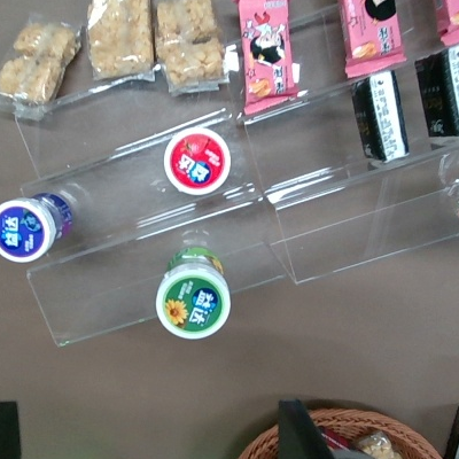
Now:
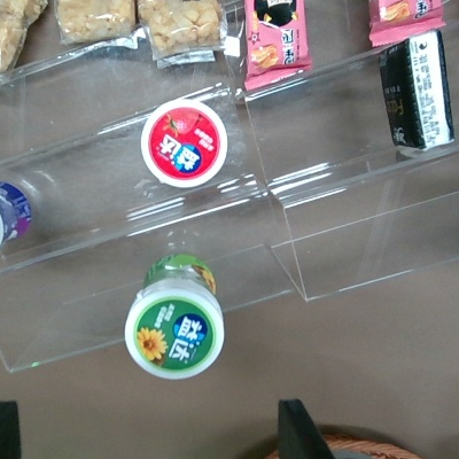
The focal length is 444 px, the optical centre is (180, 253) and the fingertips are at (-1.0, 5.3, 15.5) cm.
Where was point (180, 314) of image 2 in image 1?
[197, 288]
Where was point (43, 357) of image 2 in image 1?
[85, 333]
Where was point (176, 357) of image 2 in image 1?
[194, 321]
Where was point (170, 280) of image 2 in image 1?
[188, 265]
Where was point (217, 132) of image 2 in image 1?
[222, 152]
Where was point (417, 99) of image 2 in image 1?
[378, 122]
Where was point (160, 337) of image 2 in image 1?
[182, 306]
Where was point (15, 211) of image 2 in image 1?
[61, 216]
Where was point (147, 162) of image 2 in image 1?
[169, 176]
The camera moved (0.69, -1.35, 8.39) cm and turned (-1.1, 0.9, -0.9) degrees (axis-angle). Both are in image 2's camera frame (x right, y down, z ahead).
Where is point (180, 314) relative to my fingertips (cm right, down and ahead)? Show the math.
In image 1: (197, 288)
Lens distortion: small
Corrected for the turn = (197, 288) rotated by (1.1, -0.9, 0.9) degrees = (190, 280)
Parallax in y = 280 - 314 = -34 px
Pixels from centre = 280 - 253 = 27 px
Depth = (focal length * move down - pixels from centre * move ahead) / parallax = (444 * (-1.35) - 27 * 8.39) / (-34) = (-599.4 - 226.53) / (-34) = -825.93 / (-34) = 24.3 cm
Right of the camera = (x - centre x) * depth / focal length = (180 - 180) * 24.3 / 444 = 0.0 cm
Down from the camera = (y - centre y) * depth / focal length = (314 - 253) * 24.3 / 444 = 3.3 cm
Offset = (right, down, depth) - fingertips = (0.0, 3.3, 24.3) - (-1.0, 5.3, 15.5) = (1.0, -2.0, 8.8) cm
Between the fingers? no
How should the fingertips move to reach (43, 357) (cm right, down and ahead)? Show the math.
In image 1: (85, 333)
Lens distortion: small
Corrected for the turn = (85, 333) rotated by (1.1, -0.9, 0.9) degrees = (77, 323)
Parallax in x = 77 - 43 = 34 px
Pixels from centre = 77 - 180 = -103 px
Depth = (focal length * move right - pixels from centre * move ahead) / parallax = (444 * 0.69 - (-103) * 8.39) / 34 = (306.36 - (-864.17)) / 34 = 1170.53 / 34 = 34.4 cm
Right of the camera = (x - centre x) * depth / focal length = (43 - 180) * 34.4 / 444 = -10.6 cm
Down from the camera = (y - centre y) * depth / focal length = (357 - 253) * 34.4 / 444 = 8.1 cm
Offset = (right, down, depth) - fingertips = (-10.6, 8.1, 34.4) - (-1.0, 5.3, 15.5) = (-9.6, 2.8, 18.9) cm
Between the fingers? no
